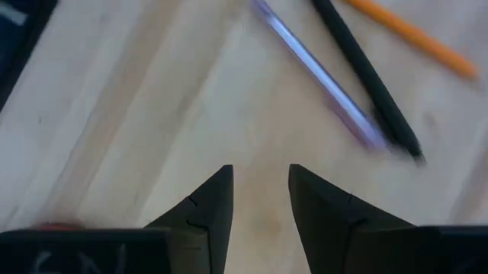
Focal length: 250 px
Q: If I rotate the picture 270 degrees clockwise, is the gripper below or above the orange pencil at pixel (407, 30)?
A: below
Q: Which side of the purple pen at pixel (363, 129) is its near side to the gripper, left or right, as the camera sees it?
A: left
Q: Rejecting the object shown higher in the frame, which of the orange pencil at pixel (407, 30) or the purple pen at pixel (363, 129) would be chosen?
A: the purple pen
